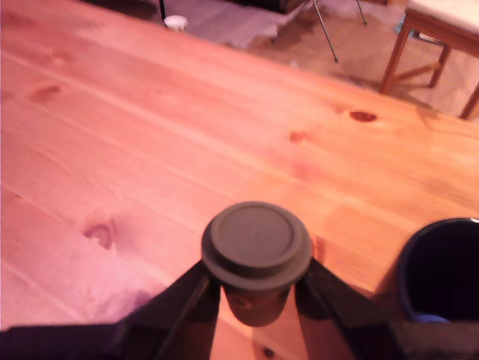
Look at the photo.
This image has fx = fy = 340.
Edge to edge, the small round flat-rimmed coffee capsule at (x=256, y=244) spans 3.6 centimeters.
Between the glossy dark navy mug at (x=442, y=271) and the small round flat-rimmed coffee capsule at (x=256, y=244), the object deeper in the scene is the glossy dark navy mug.
